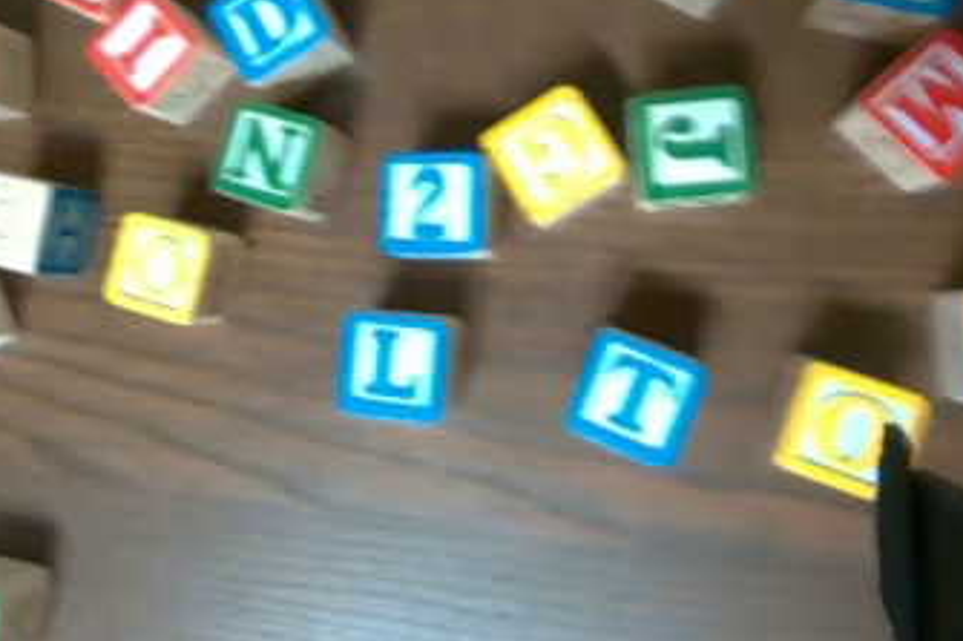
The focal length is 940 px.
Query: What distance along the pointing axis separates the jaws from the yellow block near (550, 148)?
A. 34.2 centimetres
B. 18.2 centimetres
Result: B
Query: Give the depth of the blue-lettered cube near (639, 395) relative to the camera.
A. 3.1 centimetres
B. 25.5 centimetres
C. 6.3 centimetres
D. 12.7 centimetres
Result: B
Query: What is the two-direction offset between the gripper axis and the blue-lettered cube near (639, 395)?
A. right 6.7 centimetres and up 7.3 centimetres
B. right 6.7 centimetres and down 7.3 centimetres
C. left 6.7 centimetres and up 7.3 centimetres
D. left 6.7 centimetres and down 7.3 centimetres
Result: B
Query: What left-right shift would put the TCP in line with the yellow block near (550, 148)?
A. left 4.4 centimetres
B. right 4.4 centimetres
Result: B
